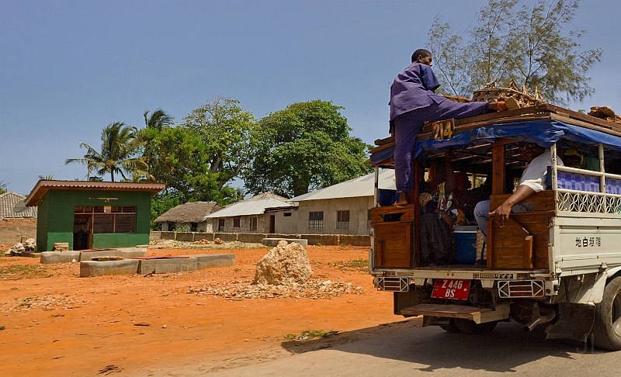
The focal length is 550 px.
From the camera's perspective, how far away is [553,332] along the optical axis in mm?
5926

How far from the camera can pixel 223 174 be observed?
50969 millimetres

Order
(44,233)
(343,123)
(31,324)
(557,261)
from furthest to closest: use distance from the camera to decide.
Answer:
(343,123) → (44,233) → (31,324) → (557,261)

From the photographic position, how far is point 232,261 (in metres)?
18.8

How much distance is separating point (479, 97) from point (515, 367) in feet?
10.6

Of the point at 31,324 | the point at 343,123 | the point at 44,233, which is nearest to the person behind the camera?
the point at 31,324

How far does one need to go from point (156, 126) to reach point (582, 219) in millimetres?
48283

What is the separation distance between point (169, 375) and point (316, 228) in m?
31.8

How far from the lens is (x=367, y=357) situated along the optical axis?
627cm

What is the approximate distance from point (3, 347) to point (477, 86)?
2274 centimetres

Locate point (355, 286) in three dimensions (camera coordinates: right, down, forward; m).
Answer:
(1.05, 2.30, 12.78)

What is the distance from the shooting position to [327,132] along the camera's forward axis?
48.9m

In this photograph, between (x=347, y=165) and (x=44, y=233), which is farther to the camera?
(x=347, y=165)

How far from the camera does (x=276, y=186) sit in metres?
51.4

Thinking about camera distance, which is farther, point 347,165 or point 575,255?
point 347,165

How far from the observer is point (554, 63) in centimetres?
2409

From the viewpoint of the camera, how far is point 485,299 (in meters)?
5.91

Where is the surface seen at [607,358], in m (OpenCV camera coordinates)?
(3.16, 1.82, 5.81)

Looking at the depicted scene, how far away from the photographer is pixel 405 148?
6.63m

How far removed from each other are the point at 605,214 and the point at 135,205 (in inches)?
1051

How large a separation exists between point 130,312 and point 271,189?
41776 millimetres

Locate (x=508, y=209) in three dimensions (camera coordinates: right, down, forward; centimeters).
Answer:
(202, 22, 555)

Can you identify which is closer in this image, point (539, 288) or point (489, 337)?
point (539, 288)
